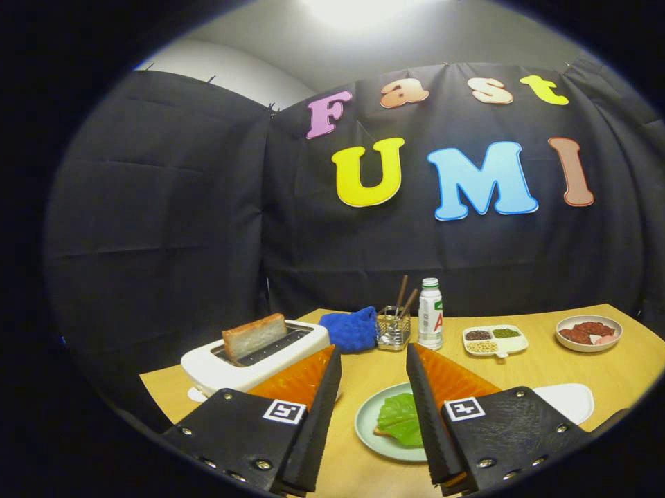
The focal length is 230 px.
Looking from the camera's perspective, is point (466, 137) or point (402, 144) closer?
point (466, 137)

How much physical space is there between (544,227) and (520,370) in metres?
0.51

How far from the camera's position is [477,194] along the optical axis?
585 mm

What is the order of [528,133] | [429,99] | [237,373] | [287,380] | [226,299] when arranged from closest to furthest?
[287,380]
[237,373]
[528,133]
[429,99]
[226,299]

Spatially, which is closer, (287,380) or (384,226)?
(287,380)

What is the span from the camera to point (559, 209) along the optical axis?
42.7cm

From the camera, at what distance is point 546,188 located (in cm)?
44.7

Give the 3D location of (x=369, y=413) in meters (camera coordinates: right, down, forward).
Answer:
(0.040, 0.290, 0.255)

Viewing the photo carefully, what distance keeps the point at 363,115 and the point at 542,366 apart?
114.5 cm

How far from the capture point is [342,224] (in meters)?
0.87

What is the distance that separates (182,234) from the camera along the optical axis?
813 mm

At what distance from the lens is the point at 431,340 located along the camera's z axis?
1.480ft

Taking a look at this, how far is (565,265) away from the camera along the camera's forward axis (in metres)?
0.42

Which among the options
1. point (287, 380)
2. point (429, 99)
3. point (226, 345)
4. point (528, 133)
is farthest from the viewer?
point (429, 99)

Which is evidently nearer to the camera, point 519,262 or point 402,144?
point 519,262

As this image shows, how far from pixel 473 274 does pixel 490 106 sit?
728 millimetres

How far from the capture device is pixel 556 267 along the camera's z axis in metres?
0.44

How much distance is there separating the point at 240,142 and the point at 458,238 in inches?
45.14

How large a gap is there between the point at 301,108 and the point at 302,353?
4.209 ft

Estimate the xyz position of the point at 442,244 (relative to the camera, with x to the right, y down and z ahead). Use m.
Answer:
(0.349, -0.019, 0.666)

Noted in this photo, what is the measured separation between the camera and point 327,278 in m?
0.92

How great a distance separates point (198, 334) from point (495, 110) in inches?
62.56

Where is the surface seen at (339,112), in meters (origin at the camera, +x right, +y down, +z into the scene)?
(-0.007, -0.738, 0.887)
